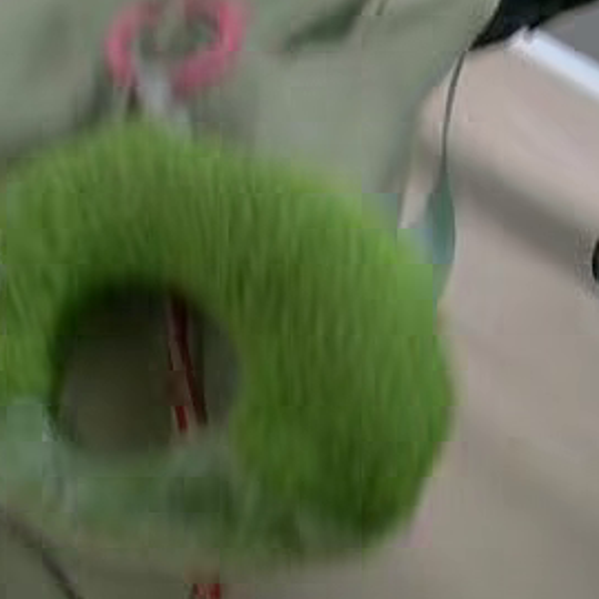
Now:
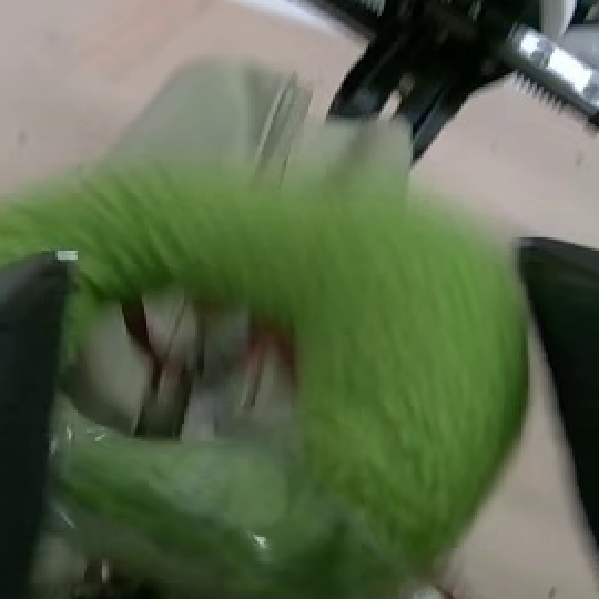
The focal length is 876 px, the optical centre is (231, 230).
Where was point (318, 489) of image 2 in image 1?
moved
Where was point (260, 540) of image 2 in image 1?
moved
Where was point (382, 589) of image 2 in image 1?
moved
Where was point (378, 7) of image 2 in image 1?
out of view
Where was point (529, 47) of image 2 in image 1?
out of view
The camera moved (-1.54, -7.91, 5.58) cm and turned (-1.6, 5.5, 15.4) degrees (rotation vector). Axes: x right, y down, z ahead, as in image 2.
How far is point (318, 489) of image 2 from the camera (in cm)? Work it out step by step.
Same point in image 1: it moved, so can't triangulate
Depth by eye ≈ 9.0 cm
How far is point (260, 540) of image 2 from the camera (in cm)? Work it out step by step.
Same point in image 1: it moved, so can't triangulate
Depth by eye ≈ 9.1 cm
